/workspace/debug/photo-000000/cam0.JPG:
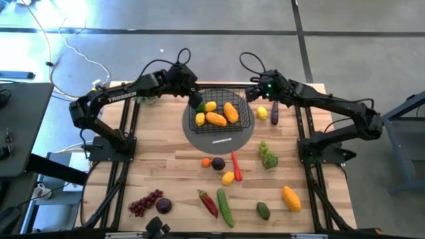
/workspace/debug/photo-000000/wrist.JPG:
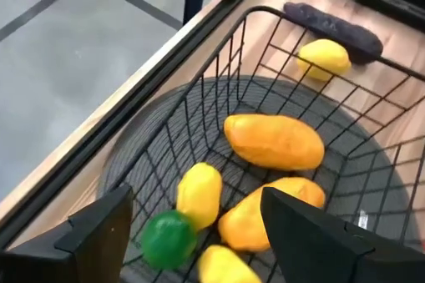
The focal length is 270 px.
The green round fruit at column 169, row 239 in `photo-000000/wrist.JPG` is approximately 5 centimetres in width.
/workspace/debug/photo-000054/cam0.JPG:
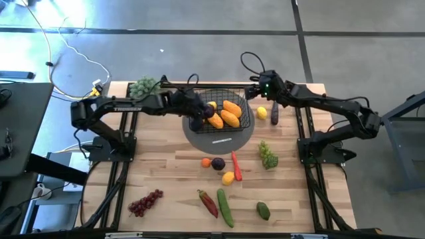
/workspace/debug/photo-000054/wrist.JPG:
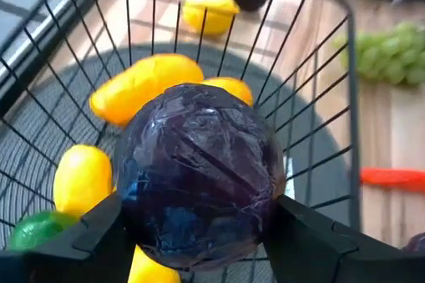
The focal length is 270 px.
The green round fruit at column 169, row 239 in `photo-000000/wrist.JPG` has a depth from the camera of 24 centimetres.
